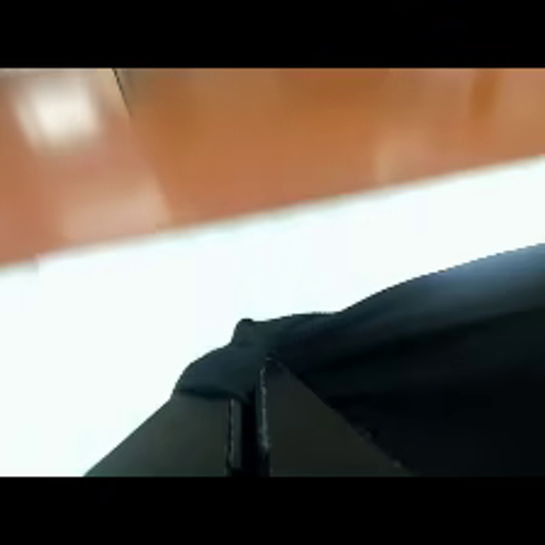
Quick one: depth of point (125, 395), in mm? Approx. 723mm
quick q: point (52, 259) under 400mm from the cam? No
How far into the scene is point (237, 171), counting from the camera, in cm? Approx. 89.8cm
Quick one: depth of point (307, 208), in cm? Approx. 87.9cm
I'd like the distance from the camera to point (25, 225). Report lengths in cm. Approx. 89.1cm
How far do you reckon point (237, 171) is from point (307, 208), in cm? Approx. 12.3cm
